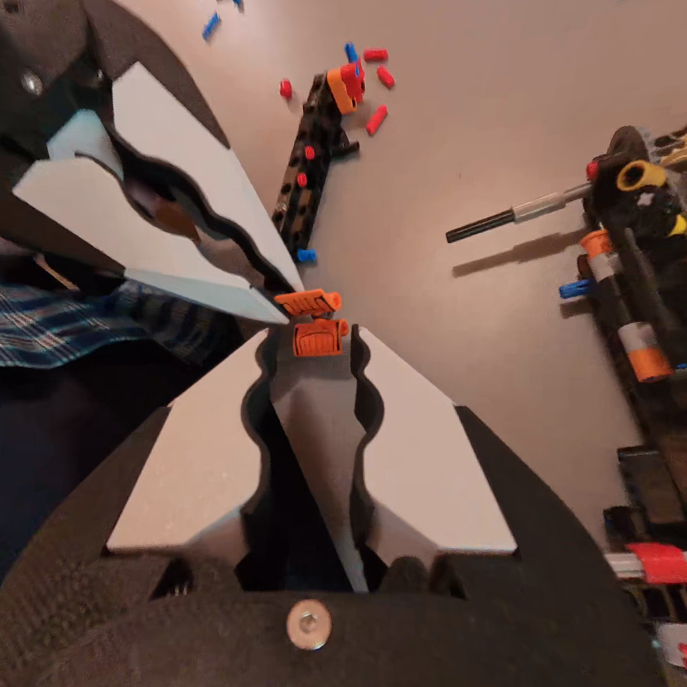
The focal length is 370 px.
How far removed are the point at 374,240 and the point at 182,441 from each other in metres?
0.135

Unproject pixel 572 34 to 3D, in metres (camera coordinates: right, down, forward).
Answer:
(0.099, -0.135, 0.184)

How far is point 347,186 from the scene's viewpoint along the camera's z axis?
204mm

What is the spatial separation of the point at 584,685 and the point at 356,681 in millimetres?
27

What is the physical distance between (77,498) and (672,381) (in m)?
0.153

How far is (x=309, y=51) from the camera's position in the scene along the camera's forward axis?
26.2cm

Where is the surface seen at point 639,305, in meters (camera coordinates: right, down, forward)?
(0.083, -0.010, 0.116)

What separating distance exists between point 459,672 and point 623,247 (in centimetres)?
11.5

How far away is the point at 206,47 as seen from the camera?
327 millimetres

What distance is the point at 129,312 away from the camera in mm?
217

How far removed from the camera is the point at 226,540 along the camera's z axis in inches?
2.50

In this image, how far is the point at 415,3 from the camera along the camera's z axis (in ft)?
0.771

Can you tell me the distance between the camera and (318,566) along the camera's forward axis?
0.135m

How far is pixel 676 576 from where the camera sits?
0.084 metres

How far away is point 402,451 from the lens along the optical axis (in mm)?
81

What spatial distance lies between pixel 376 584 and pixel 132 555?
98mm

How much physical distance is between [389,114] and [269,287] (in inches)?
4.68

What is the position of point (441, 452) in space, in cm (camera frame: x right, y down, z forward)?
(2.0, 2.4, 8.1)
